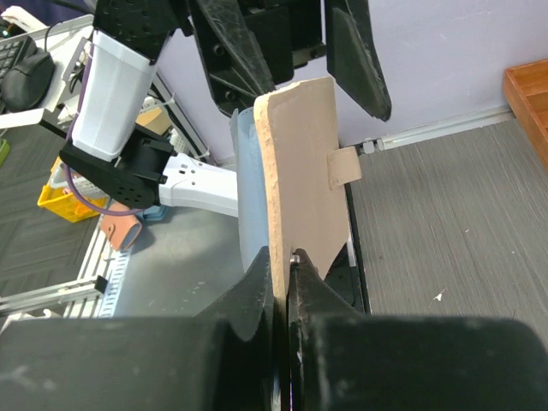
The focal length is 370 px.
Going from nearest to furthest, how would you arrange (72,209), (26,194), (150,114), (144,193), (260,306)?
(260,306)
(144,193)
(150,114)
(72,209)
(26,194)

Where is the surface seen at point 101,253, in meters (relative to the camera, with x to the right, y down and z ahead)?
(-0.378, 0.105, 0.826)

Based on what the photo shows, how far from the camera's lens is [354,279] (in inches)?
22.51

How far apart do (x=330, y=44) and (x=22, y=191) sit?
10.954ft

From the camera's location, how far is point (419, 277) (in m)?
0.544

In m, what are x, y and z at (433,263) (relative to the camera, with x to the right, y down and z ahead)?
(0.243, 0.088, 0.551)

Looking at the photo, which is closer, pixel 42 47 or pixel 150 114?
pixel 42 47

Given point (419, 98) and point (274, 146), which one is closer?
point (274, 146)

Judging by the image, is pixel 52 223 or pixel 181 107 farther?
pixel 52 223

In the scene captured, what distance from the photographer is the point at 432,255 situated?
0.559 metres

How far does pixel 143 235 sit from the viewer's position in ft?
2.677

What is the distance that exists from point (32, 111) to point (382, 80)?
0.487m

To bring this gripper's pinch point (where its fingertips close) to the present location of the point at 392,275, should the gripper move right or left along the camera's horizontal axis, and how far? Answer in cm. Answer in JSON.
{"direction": "right", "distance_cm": 18.0}

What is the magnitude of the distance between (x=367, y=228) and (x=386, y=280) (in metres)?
0.104

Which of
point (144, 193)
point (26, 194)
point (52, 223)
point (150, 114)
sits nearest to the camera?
point (144, 193)

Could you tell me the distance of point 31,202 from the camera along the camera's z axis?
2.770m

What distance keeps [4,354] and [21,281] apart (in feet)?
8.828

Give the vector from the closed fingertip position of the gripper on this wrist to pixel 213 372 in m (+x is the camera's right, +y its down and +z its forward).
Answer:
(-0.009, -0.004, -0.113)

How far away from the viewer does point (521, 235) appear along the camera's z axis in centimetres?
52.9

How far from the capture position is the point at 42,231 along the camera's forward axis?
8.162 ft

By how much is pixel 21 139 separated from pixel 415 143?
3913mm

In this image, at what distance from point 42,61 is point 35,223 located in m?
2.451

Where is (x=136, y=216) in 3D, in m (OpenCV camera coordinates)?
(-0.304, 0.024, 0.836)

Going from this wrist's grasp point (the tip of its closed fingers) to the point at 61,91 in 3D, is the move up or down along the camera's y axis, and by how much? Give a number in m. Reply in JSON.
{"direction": "up", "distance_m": 0.177}

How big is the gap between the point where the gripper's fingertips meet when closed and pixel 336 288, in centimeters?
44.5

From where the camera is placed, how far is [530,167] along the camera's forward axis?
59.1cm

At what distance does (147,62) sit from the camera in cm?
34.4
